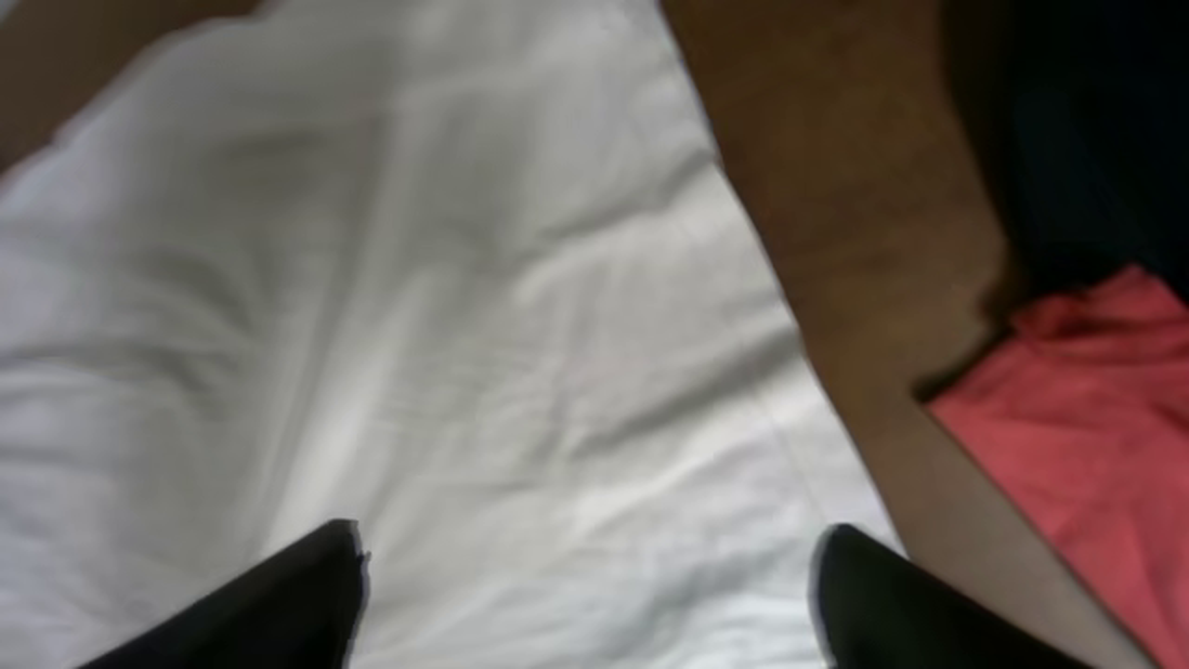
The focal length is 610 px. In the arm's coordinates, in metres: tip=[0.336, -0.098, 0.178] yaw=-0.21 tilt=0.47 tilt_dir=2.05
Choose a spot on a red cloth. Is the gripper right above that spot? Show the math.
Red cloth: at (1067, 409)
Where the gripper would land: (719, 382)
Error right in the image ~ 0.129 m
Error up in the image ~ -0.002 m
Image right, in the arm's axes = (cos(yaw), sin(yaw)) = (cos(-0.21), sin(-0.21)) = (0.978, -0.208)
Image up, in the arm's axes = (-sin(yaw), cos(yaw)) = (0.208, 0.978)
Move = error right * image right + error up * image up = 0.129 * (0.978, -0.208) + (-0.002) * (0.208, 0.978) = (0.126, -0.029) m
New position = tip + move = (0.336, -0.098) + (0.126, -0.029) = (0.462, -0.127) m
Distance to move = sqrt(0.126**2 + (-0.029)**2) = 0.129 m
Lined up (within 0.02 m)? 0.129 >= 0.02, so no
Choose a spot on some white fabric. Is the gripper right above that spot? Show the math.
White fabric: at (391, 296)
Where the gripper would land: (719, 382)
Error right in the image ~ -0.174 m
Error up in the image ~ 0.039 m
Image right, in the arm's axes = (cos(yaw), sin(yaw)) = (cos(-0.21), sin(-0.21)) = (0.978, -0.208)
Image up, in the arm's axes = (-sin(yaw), cos(yaw)) = (0.208, 0.978)
Move = error right * image right + error up * image up = -0.174 * (0.978, -0.208) + 0.039 * (0.208, 0.978) = (-0.162, 0.074) m
New position = tip + move = (0.336, -0.098) + (-0.162, 0.074) = (0.174, -0.024) m
Distance to move = sqrt((-0.162)**2 + 0.074**2) = 0.178 m
Lined up (within 0.02 m)? 0.178 >= 0.02, so no
